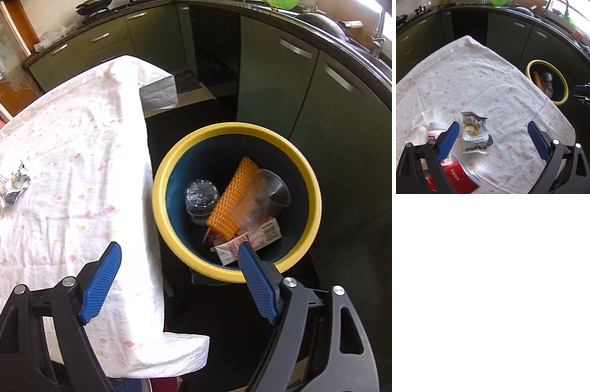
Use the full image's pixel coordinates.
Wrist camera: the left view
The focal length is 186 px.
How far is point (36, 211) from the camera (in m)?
0.209
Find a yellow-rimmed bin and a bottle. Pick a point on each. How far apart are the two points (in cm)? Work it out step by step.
Yellow-rimmed bin: pixel (169, 169), depth ≈ 25.9 cm
Bottle: pixel (199, 196), depth ≈ 30.9 cm
Gap in the image plane ≈ 6.1 cm
Depth gap = 30.9 - 25.9 = 5.0 cm
Distance = sqrt(gap in the image plane^2 + depth gap^2) = sqrt(6.1^2 + 5.0^2) = 7.9 cm
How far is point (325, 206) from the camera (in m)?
0.492
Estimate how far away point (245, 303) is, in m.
0.687
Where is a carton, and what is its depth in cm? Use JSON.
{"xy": [253, 238], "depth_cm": 27.8}
